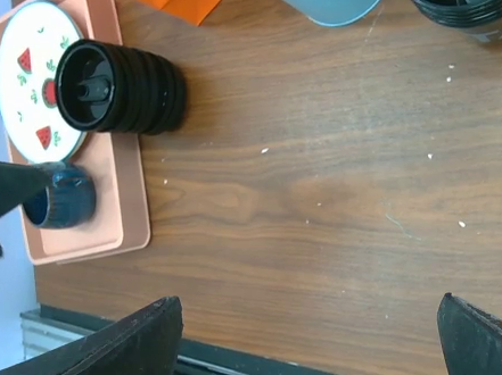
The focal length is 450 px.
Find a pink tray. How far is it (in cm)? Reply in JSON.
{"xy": [117, 228], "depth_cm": 58.0}
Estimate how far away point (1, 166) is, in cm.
27.2
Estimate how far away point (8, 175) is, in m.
0.275
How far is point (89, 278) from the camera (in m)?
0.648
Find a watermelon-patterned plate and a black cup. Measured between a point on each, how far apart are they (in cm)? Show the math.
Watermelon-patterned plate: at (39, 32), depth: about 56.4 cm
Black cup: at (113, 86), depth: about 44.2 cm
Difference in the image plane: about 19.0 cm
Depth difference = 56.4 - 44.2 = 12.2 cm
Total distance = sqrt(difference in the image plane^2 + depth difference^2) = sqrt(19.0^2 + 12.2^2) = 22.6 cm
